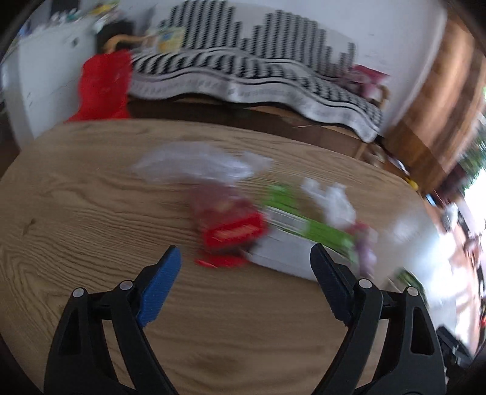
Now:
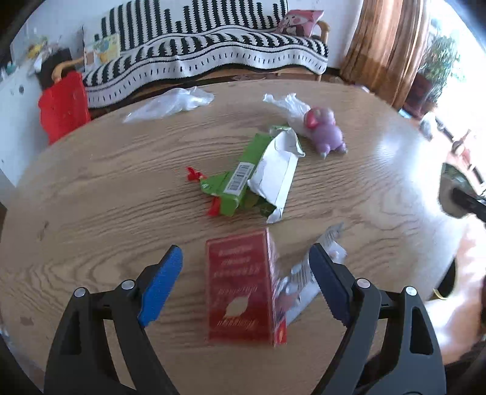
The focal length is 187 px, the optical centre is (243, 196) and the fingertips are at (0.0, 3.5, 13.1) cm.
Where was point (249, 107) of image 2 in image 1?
[282, 181]
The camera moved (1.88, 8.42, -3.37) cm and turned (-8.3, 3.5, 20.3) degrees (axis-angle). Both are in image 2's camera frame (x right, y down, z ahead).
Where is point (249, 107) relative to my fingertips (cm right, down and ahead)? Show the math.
Match in image 1: (282, 181)
Lens distortion: too large to triangulate
Depth ≈ 31.3 cm
Right of the camera ≈ 1.1 cm
Down from the camera ≈ -16.2 cm
From the fingertips = (right, down, depth) - fingertips = (1.1, -16.2, 31.3) - (0.0, 3.5, 13.1) = (1.1, -19.7, 18.2) cm
Is that point where the fingertips would close? no
